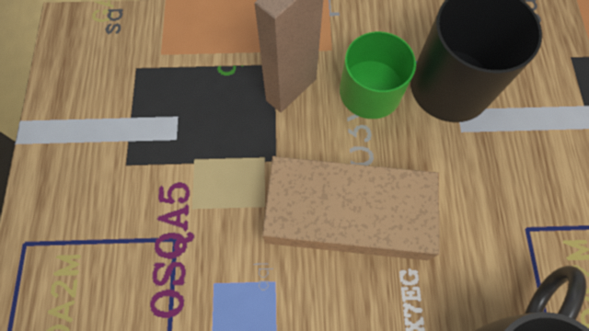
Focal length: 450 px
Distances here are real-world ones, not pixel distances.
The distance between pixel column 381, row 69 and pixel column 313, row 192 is 13.8 centimetres.
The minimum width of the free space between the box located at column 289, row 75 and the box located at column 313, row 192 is 5.2 centimetres.
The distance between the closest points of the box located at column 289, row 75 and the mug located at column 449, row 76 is 8.2 centimetres.
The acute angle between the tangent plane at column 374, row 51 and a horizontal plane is 90 degrees.
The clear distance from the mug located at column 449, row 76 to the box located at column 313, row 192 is 6.0 centimetres.
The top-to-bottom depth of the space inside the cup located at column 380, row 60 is 4.1 centimetres.
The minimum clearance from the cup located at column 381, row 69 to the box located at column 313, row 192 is 5.4 centimetres.
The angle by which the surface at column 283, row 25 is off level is 90 degrees.
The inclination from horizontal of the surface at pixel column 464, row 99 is 89 degrees.
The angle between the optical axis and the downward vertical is 20 degrees.
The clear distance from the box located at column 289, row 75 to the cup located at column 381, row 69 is 2.1 centimetres.
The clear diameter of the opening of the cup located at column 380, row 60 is 5.3 centimetres.
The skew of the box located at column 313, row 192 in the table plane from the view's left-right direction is 6 degrees.
